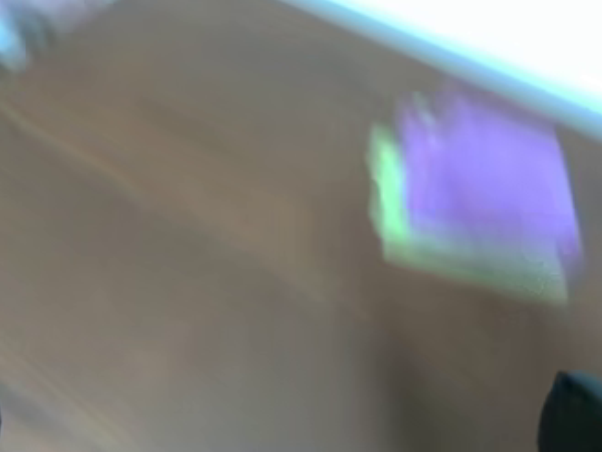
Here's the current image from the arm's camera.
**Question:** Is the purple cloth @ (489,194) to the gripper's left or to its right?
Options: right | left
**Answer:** right

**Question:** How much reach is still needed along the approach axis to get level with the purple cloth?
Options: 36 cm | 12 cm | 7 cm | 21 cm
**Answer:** 36 cm

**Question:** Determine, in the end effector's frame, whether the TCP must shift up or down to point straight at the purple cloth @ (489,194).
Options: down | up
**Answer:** down

